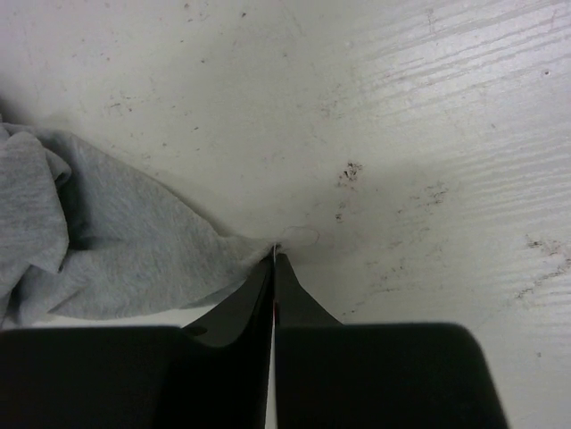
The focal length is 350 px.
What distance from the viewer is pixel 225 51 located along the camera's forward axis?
0.143 meters

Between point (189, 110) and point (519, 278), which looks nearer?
point (519, 278)

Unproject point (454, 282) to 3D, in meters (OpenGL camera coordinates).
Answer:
(0.063, -0.024, -0.130)

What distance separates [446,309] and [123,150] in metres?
0.160

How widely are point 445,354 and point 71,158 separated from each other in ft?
0.609

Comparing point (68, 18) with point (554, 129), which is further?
point (68, 18)

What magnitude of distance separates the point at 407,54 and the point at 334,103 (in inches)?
1.17

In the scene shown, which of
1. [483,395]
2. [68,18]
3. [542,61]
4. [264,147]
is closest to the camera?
[483,395]

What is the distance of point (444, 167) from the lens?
0.407ft

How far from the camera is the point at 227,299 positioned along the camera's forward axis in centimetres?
9.7

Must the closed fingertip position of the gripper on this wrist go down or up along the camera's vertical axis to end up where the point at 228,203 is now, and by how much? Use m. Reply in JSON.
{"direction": "up", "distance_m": 0.026}

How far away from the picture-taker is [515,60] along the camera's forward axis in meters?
0.111

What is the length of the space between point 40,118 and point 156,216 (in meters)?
0.091

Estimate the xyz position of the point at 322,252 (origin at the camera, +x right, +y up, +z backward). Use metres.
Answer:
(0.015, -0.014, -0.146)

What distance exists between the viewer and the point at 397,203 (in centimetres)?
13.2

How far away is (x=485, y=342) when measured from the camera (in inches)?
5.15

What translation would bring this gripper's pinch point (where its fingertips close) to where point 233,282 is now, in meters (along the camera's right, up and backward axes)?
(-0.019, -0.010, -0.008)

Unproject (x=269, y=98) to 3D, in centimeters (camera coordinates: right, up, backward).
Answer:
(-0.7, 4.8, -14.0)

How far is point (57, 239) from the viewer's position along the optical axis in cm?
16.3

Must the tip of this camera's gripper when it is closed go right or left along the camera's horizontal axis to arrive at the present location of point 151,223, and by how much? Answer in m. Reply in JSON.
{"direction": "left", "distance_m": 0.059}

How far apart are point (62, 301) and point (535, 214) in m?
0.222

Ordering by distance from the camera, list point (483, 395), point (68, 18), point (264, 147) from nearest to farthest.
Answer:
1. point (483, 395)
2. point (264, 147)
3. point (68, 18)

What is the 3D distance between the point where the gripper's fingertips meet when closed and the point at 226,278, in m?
0.024

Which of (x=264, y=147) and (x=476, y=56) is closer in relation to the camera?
(x=476, y=56)

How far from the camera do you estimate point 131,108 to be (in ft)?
0.537

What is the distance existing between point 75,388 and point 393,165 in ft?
0.393

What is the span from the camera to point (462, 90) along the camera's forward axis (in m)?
0.117
